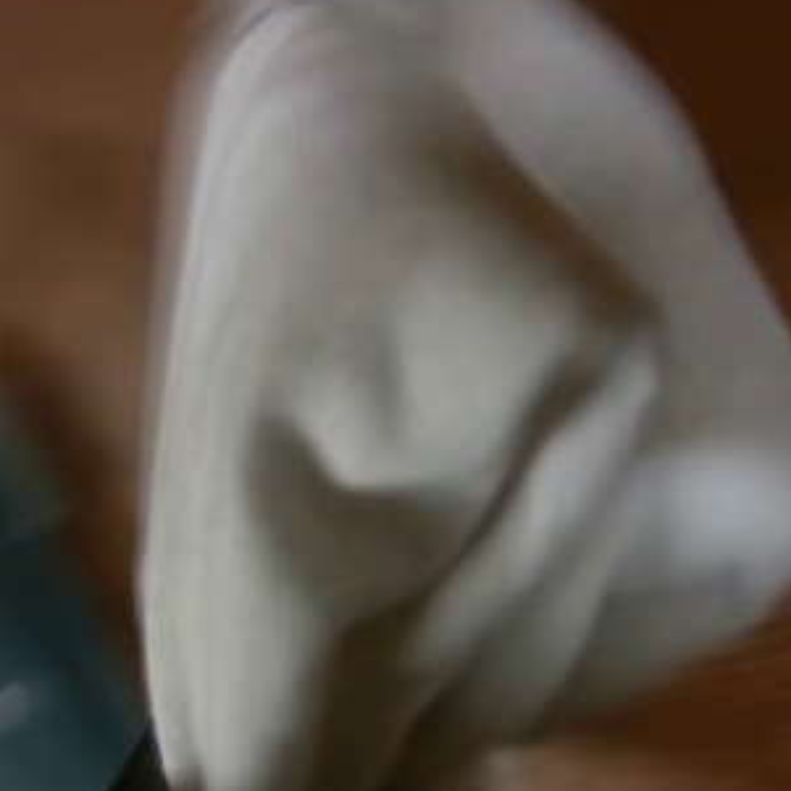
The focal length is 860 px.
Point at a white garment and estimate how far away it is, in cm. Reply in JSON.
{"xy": [505, 466], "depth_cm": 17.0}
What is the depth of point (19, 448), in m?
0.328
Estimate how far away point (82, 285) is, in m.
0.284
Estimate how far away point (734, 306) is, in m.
0.162
